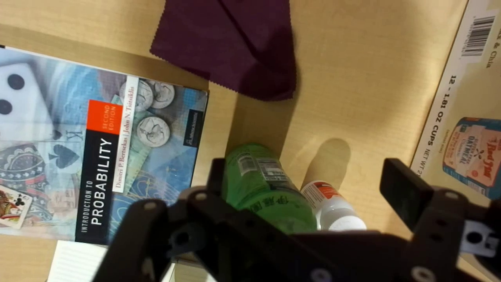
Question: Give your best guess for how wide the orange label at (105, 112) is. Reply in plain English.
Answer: Close to 3.1 centimetres.

